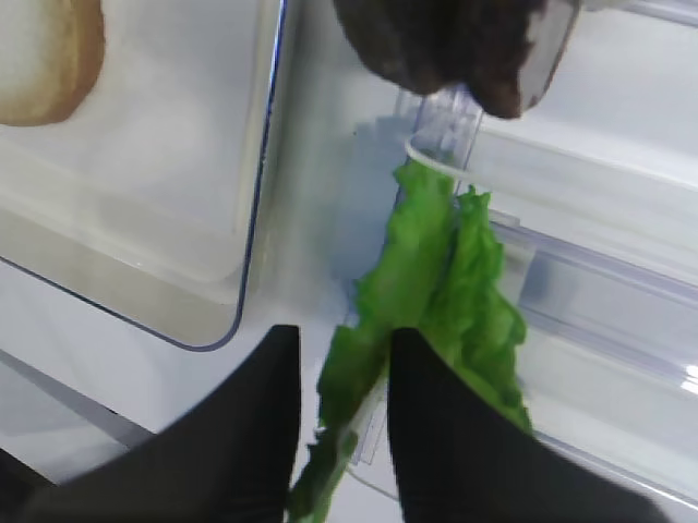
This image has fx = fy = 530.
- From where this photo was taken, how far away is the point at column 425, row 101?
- 18 centimeters
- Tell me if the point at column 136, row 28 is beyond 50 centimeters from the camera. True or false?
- False
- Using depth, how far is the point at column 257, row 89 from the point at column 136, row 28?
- 6 centimeters
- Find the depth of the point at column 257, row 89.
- 20 centimeters
